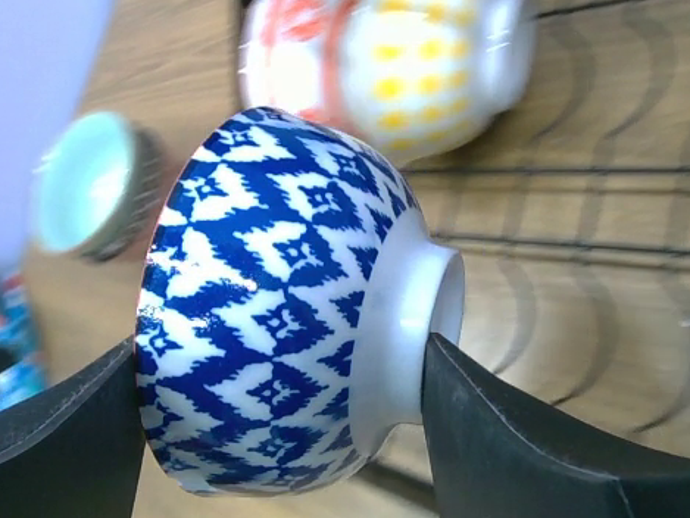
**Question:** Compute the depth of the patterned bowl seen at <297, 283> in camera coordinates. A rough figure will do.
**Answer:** Maybe 12 cm.

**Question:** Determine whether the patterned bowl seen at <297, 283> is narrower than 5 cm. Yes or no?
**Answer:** no

